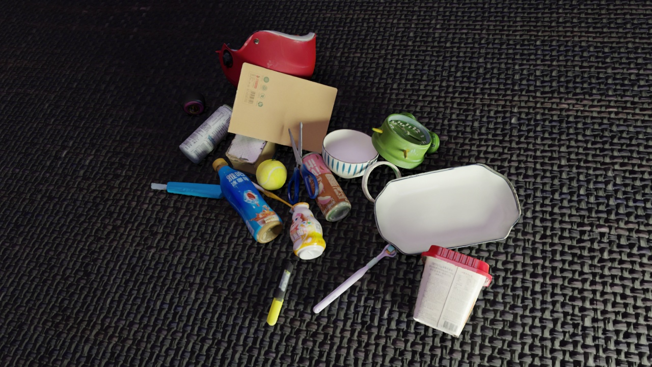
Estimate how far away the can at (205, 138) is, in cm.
107.5
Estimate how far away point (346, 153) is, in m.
0.930
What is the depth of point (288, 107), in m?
0.989
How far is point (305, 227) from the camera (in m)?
0.876
